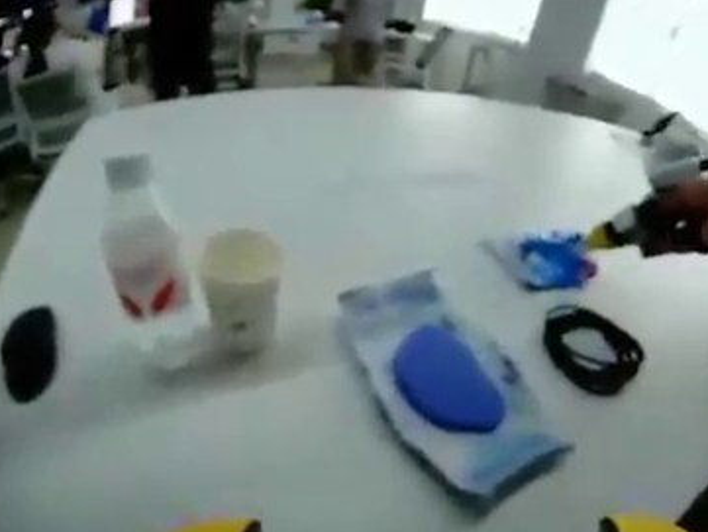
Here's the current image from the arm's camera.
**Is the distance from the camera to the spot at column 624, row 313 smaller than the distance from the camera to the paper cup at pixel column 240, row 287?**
No

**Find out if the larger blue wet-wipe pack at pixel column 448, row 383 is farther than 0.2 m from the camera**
Yes

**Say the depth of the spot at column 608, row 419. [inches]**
12.0 in

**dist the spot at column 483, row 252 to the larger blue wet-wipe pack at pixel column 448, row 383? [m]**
0.232 m

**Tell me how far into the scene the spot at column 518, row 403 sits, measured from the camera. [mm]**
312 mm

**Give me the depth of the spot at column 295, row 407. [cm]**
30.0 cm

